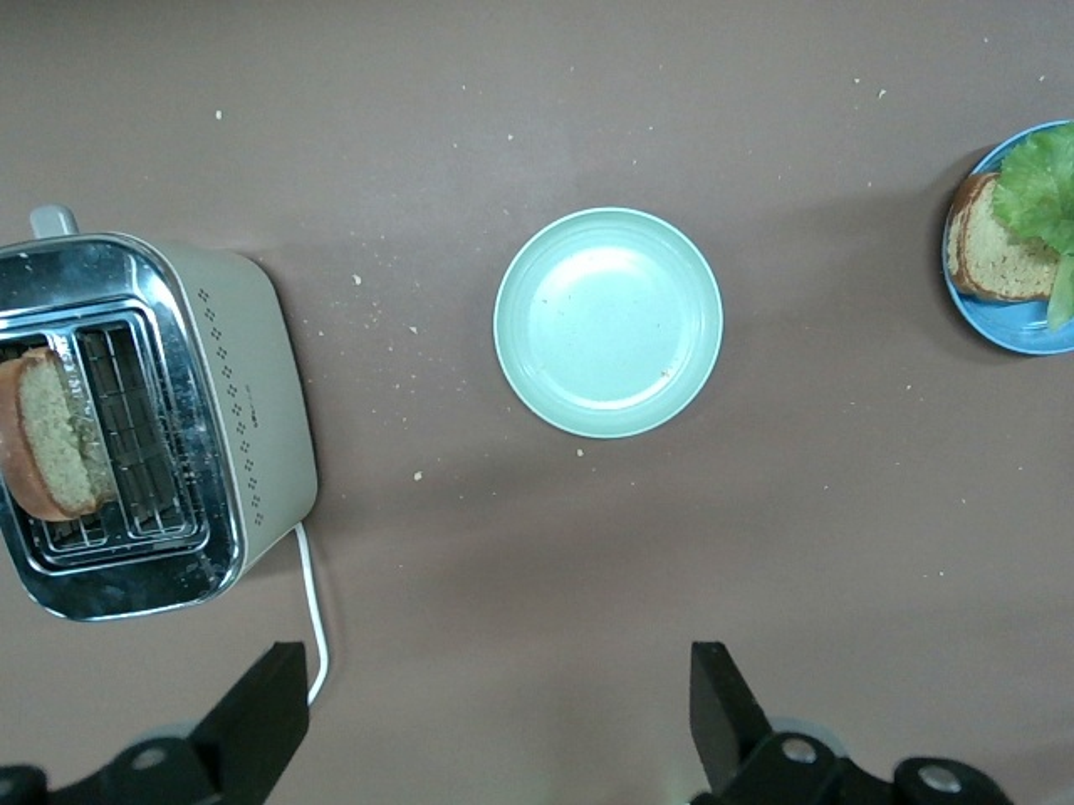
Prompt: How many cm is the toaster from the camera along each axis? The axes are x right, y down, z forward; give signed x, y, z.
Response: -23.5, -4.7, 40.3

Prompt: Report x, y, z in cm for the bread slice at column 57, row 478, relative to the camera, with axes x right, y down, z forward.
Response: -29.1, 4.2, 38.8

